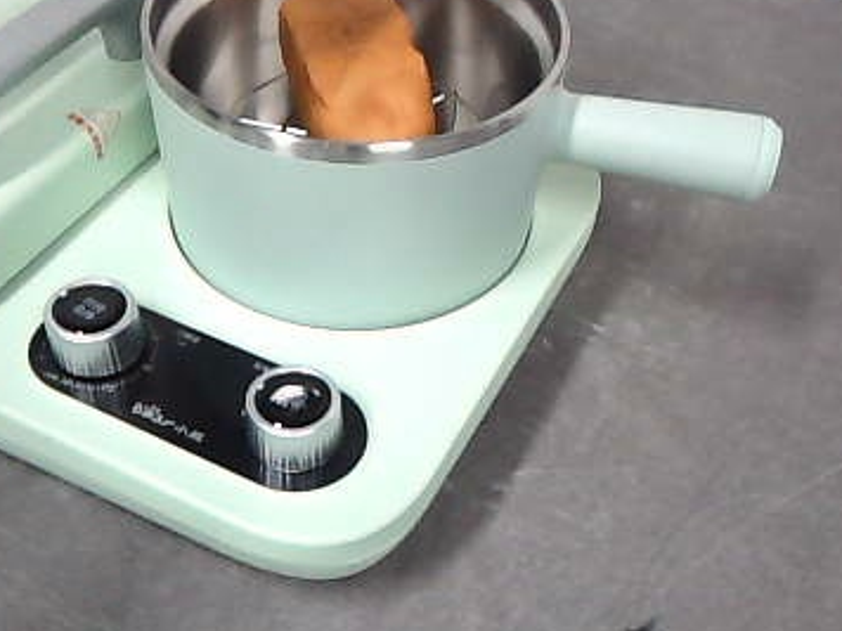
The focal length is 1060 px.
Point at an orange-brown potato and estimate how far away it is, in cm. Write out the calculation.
Location: (353, 62)
Endpoints: (289, 77), (419, 54)
Size in pixels = √((419 − 289)² + (77 − 54)²) = 132 px
True size ≈ 5.0 cm
Depth = focal length × true size ÷ size in pixels = 1060 × 5.0 ÷ 132 = 40.2 cm
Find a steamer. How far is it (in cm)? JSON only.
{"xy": [372, 183], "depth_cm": 35.5}
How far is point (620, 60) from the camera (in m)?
0.641
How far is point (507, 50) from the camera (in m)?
0.424
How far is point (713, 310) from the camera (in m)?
0.505
